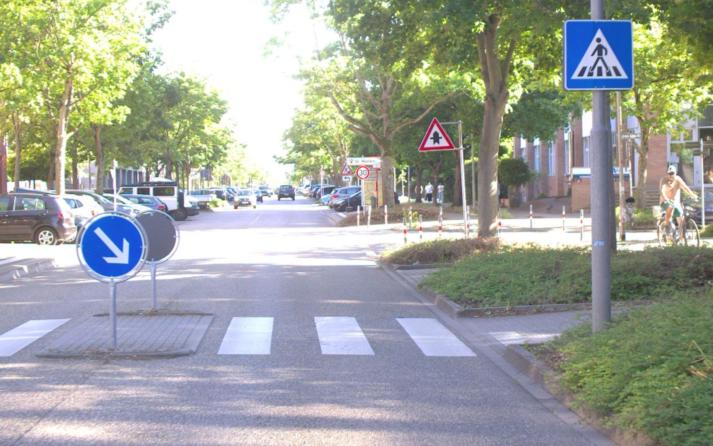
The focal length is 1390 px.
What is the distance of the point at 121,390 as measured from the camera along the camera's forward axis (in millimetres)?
10856

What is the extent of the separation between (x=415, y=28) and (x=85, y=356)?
68.7ft

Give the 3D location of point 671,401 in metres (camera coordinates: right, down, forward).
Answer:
(1.86, 1.04, 8.16)

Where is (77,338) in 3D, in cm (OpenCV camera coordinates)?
(-296, 121, 1472)

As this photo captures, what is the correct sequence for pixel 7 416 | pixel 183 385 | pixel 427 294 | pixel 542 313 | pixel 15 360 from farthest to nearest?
1. pixel 427 294
2. pixel 542 313
3. pixel 15 360
4. pixel 183 385
5. pixel 7 416

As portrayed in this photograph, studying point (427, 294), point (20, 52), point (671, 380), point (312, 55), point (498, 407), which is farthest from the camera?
point (312, 55)

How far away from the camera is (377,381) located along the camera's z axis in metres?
11.6

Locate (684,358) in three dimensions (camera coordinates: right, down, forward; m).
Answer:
(2.03, 0.83, 8.56)

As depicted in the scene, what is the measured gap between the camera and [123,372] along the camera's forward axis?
39.6 ft

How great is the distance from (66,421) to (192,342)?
457cm

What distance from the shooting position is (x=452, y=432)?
9196 millimetres

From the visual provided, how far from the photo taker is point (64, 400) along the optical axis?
402 inches

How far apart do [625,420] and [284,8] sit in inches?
1919

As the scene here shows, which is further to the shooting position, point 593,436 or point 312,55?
point 312,55

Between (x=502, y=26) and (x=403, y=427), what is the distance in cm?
1992

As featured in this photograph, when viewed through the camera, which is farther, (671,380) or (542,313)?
(542,313)

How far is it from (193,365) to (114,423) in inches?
123

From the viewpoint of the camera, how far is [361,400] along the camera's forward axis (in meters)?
10.6

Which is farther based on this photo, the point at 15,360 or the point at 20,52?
the point at 20,52

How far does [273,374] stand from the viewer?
12.0 metres

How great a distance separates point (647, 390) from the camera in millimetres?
8434

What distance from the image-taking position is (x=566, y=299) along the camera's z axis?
17.7 m

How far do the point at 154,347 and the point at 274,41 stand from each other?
4336 centimetres
